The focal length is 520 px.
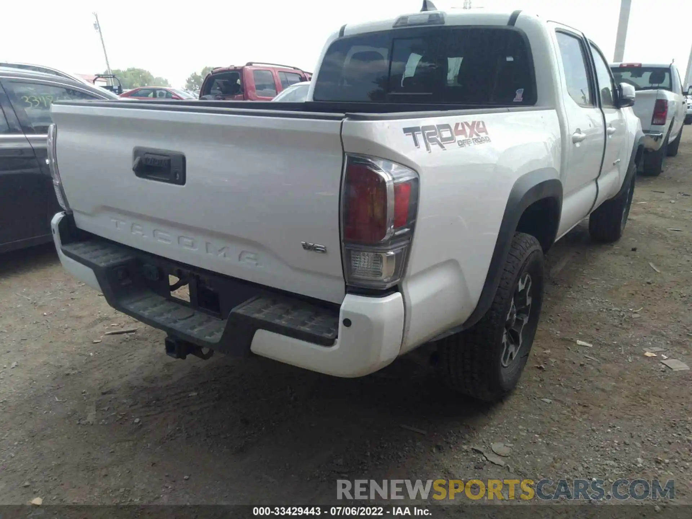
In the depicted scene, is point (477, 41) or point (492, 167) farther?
point (477, 41)

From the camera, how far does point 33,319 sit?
3.81 m

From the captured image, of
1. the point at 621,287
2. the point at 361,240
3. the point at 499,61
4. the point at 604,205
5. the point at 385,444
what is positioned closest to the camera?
the point at 361,240

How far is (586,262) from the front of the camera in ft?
16.0

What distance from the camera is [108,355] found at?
3311mm

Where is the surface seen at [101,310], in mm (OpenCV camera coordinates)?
(-1859, 384, 3951)

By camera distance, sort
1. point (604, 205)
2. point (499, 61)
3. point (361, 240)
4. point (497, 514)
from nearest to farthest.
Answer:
point (361, 240)
point (497, 514)
point (499, 61)
point (604, 205)

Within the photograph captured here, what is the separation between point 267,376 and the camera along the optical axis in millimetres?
3029

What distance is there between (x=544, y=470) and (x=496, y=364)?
491 mm

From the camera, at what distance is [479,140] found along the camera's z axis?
2.11 metres

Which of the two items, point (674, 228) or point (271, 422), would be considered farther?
point (674, 228)

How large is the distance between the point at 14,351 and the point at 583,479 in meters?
3.37

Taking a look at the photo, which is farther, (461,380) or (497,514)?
(461,380)

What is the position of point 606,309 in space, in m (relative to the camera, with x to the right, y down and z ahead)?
(1.94, 0.37, 3.88)

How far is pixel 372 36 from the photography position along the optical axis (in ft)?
11.5

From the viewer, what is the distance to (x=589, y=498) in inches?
84.4

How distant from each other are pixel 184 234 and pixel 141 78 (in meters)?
83.1

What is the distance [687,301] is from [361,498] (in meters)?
3.19

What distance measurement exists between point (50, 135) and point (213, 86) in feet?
30.1

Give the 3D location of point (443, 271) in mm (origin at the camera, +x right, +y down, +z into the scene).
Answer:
(371, 46, 1990)

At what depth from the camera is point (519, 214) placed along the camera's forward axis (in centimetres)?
235

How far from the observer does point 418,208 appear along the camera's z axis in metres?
1.76

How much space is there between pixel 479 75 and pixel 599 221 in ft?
9.55
